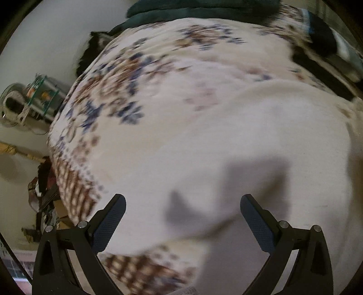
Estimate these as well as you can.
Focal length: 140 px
From the viewpoint of this photo, the spot at (286, 71) is 16 cm away.
From the viewpoint of this photo, the spot at (123, 42) is 37 cm away.
From the viewpoint of this photo, the spot at (103, 228) is 7 cm away.
